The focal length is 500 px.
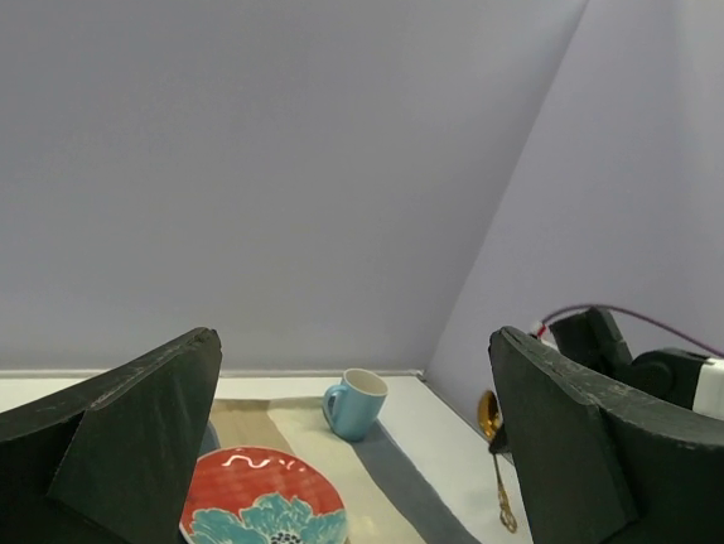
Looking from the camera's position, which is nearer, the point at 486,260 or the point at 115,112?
the point at 115,112

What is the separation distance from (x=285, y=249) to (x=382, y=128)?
0.28 m

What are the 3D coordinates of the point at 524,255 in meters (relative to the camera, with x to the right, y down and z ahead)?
(0.351, -0.035, 1.061)

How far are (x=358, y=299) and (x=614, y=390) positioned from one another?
94.0cm

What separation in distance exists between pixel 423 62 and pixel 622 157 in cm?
40.9

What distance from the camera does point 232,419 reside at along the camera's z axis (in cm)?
76.6

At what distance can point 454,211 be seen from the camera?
1.06m

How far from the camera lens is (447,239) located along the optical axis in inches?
42.91

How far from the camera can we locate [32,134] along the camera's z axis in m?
0.63

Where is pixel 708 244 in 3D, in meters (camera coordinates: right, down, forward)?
(0.562, -0.045, 0.780)

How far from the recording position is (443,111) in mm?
940

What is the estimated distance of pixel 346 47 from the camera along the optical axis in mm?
789

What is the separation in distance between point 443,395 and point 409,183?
53.5cm

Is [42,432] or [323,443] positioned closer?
[42,432]

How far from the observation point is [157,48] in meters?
0.66

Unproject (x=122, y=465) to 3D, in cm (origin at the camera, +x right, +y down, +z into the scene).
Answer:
(-4.6, 3.7, 9.5)

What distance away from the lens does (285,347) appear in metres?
0.98

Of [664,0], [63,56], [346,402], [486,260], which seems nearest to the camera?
[63,56]

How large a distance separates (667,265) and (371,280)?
0.54 metres

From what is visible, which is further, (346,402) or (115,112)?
(346,402)

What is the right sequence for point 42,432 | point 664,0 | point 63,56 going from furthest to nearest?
point 664,0 > point 63,56 > point 42,432

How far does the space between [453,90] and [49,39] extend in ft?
2.10

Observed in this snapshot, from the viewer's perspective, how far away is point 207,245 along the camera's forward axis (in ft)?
2.66
